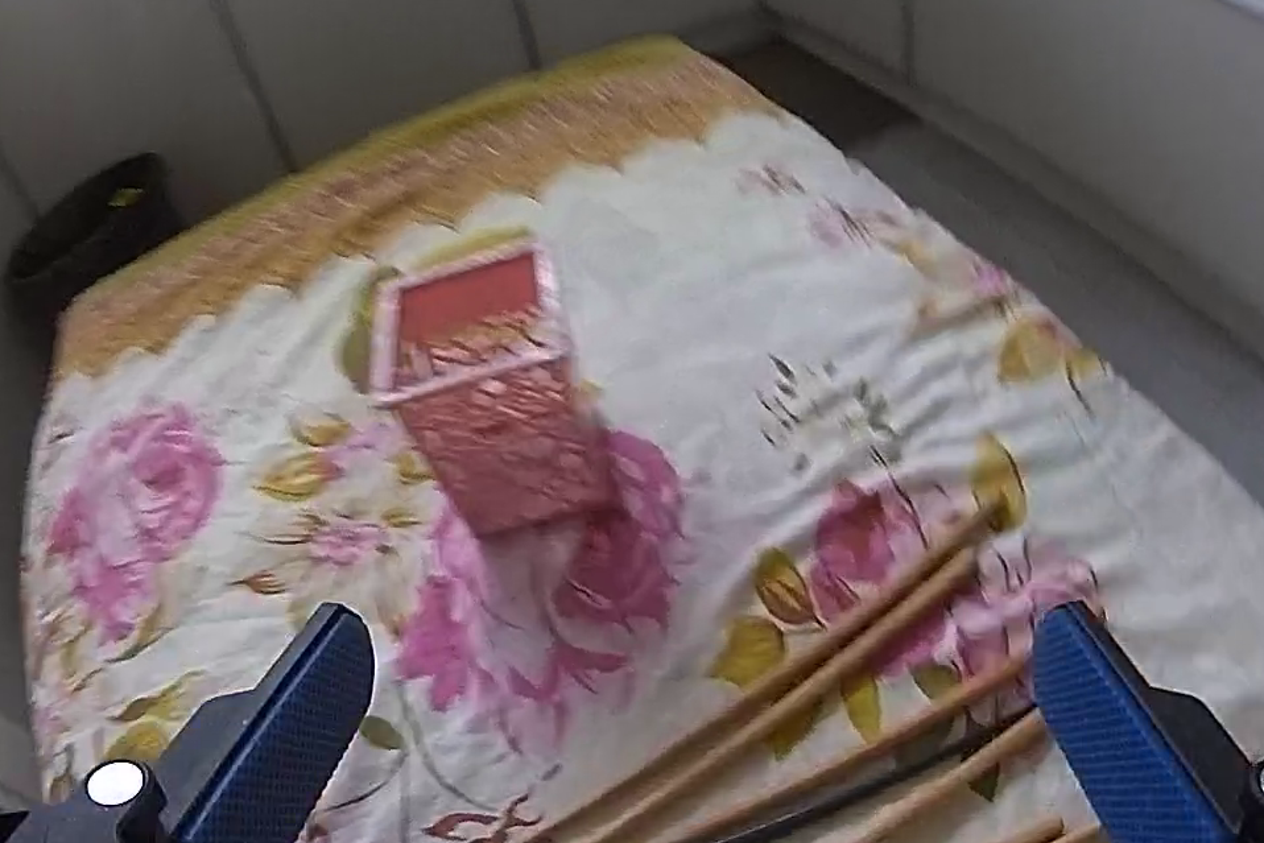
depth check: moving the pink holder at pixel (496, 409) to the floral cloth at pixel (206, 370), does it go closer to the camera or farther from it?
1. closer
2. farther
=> 2. farther
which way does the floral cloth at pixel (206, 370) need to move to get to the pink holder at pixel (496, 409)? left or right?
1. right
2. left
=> 1. right
